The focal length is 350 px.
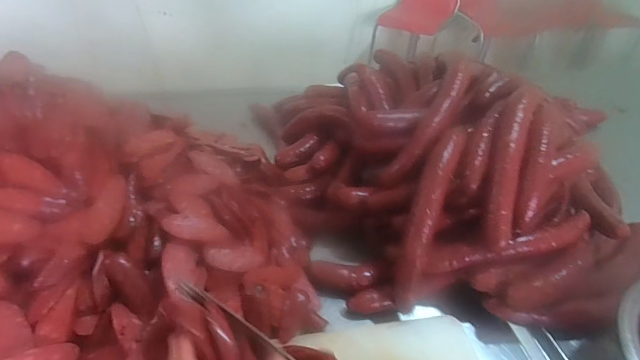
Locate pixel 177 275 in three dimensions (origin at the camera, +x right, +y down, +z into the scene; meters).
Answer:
(-0.178, 0.119, 0.437)

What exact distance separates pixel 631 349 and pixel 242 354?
406 millimetres

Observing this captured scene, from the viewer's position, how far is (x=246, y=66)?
259.0 centimetres

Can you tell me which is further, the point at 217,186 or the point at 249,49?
the point at 249,49

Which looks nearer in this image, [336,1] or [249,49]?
[336,1]

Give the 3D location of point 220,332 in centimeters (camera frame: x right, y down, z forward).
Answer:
(-9.0, 13.8, 31.6)

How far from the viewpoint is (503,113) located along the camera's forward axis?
52.0cm

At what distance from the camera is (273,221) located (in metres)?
0.562

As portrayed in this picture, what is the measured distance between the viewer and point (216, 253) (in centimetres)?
47.3

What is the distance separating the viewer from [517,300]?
459 millimetres

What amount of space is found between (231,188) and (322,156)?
17.1 centimetres

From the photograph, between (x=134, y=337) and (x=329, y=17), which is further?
(x=329, y=17)

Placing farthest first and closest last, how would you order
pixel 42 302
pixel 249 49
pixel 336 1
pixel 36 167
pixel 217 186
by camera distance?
pixel 249 49 → pixel 336 1 → pixel 217 186 → pixel 36 167 → pixel 42 302

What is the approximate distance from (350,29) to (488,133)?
209.3 cm

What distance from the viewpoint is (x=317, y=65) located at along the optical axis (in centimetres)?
254.8

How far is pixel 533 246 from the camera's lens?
0.485m

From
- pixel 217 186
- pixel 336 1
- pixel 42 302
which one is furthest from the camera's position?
pixel 336 1

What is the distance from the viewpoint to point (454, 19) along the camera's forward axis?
1895 millimetres

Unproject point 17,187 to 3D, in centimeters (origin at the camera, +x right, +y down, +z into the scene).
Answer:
(-36.4, 0.9, 42.0)

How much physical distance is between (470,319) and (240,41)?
246.7 cm

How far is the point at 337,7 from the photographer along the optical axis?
2317 millimetres

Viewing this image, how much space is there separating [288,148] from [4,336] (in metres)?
0.478

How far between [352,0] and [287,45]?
21.53 inches
